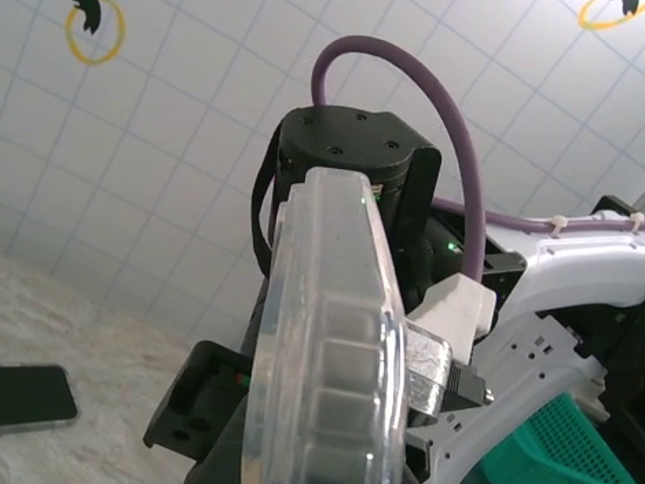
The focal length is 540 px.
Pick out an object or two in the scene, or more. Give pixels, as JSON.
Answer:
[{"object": "teal basket", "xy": [560, 454]}]

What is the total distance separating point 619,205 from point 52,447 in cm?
54.1

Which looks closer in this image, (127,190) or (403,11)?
(403,11)

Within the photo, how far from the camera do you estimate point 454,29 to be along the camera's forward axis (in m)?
0.663

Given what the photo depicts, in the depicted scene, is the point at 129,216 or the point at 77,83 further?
the point at 129,216

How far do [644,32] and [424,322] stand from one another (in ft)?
2.330

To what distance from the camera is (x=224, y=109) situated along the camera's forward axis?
0.674 m

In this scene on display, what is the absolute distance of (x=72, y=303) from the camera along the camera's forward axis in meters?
0.657

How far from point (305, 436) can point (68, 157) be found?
71.6 cm

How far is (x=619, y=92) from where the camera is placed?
71.9 centimetres

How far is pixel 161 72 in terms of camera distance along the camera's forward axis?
64.7 centimetres

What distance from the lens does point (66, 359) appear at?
0.578 meters

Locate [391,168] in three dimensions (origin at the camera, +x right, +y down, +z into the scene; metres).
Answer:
(0.028, -0.030, 0.221)

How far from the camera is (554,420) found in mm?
1033

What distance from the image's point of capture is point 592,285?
1.255ft

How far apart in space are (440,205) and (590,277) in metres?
0.129

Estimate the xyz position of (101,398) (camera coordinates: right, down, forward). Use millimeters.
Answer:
(-237, 167, 564)

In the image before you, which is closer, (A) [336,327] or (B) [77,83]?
(A) [336,327]
